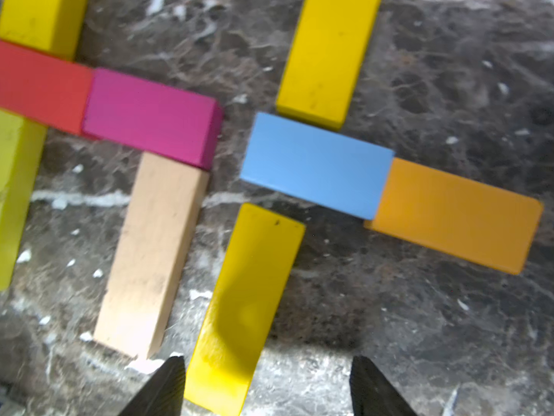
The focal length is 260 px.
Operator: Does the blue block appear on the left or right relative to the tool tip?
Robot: right
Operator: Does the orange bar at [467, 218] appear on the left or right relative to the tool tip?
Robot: right
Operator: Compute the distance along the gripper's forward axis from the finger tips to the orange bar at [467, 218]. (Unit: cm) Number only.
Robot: 3.2
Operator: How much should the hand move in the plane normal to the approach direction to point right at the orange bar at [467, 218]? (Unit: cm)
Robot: 8.1 right, then 4.1 up
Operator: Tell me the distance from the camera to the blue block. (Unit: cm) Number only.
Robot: 11.1
